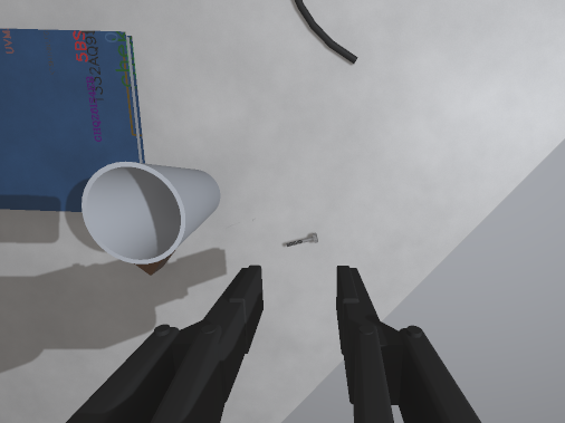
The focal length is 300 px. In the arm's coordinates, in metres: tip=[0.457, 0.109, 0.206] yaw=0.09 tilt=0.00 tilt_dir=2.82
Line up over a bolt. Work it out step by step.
Bolt: at (304, 240)
Going straight down, the gripper lands at: (308, 225)
Error right in the picture: about -0.004 m
Error up in the picture: about -0.014 m
Picture right, in the arm's axes = (cos(yaw), sin(yaw)) = (cos(0.09), sin(0.09)) = (0.996, 0.090)
Picture up, in the arm's axes = (-sin(yaw), cos(yaw)) = (-0.090, 0.996)
Move = error right * picture right + error up * picture up = -0.004 * (0.996, 0.090) + (-0.014) * (-0.090, 0.996) = (-0.003, -0.014) m
New position = tip + move = (0.457, 0.109) + (-0.003, -0.014) = (0.454, 0.095) m
Length of the move = sqrt((-0.003)^2 + (-0.014)^2) = 0.014 m
Lined up before the move (within 0.02 m)? 0.014 < 0.02, so yes
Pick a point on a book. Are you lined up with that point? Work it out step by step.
Book: at (18, 115)
Going straight down, the gripper lands at: (308, 225)
Error right in the picture: about -0.253 m
Error up in the picture: about 0.101 m
Picture right, in the arm's axes = (cos(yaw), sin(yaw)) = (cos(0.09), sin(0.09)) = (0.996, 0.090)
Picture up, in the arm's axes = (-sin(yaw), cos(yaw)) = (-0.090, 0.996)
Move = error right * picture right + error up * picture up = -0.253 * (0.996, 0.090) + 0.101 * (-0.090, 0.996) = (-0.261, 0.078) m
New position = tip + move = (0.457, 0.109) + (-0.261, 0.078) = (0.196, 0.187) m
Length of the move = sqrt((-0.261)^2 + 0.078^2) = 0.272 m
Lined up (within 0.02 m)? 0.272 >= 0.02, so no
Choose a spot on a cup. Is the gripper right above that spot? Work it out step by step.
Cup: at (146, 209)
Going straight down, the gripper lands at: (308, 225)
Error right in the picture: about -0.130 m
Error up in the picture: about 0.025 m
Picture right, in the arm's axes = (cos(yaw), sin(yaw)) = (cos(0.09), sin(0.09)) = (0.996, 0.090)
Picture up, in the arm's axes = (-sin(yaw), cos(yaw)) = (-0.090, 0.996)
Move = error right * picture right + error up * picture up = -0.130 * (0.996, 0.090) + 0.025 * (-0.090, 0.996) = (-0.132, 0.013) m
New position = tip + move = (0.457, 0.109) + (-0.132, 0.013) = (0.325, 0.122) m
Length of the move = sqrt((-0.132)^2 + 0.013^2) = 0.133 m
Lined up (within 0.02 m)? 0.133 >= 0.02, so no
